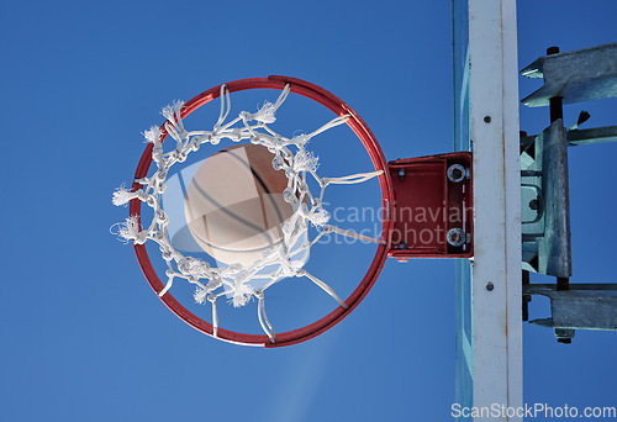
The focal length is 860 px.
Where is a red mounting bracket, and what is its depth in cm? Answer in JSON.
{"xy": [432, 206], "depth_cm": 156.1}
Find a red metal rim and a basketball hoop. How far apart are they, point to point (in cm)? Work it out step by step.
Red metal rim: at (385, 227), depth ≈ 154.4 cm
Basketball hoop: at (291, 195), depth ≈ 152.3 cm
Gap across the image ≈ 17.7 cm
Depth gap = 154.4 - 152.3 = 2.1 cm
Straight-line distance = sqrt(gap across the image^2 + depth gap^2) = sqrt(17.7^2 + 2.1^2) = 17.8 cm
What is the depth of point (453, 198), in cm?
154.1
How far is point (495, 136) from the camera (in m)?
1.381
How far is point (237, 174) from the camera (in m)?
1.589
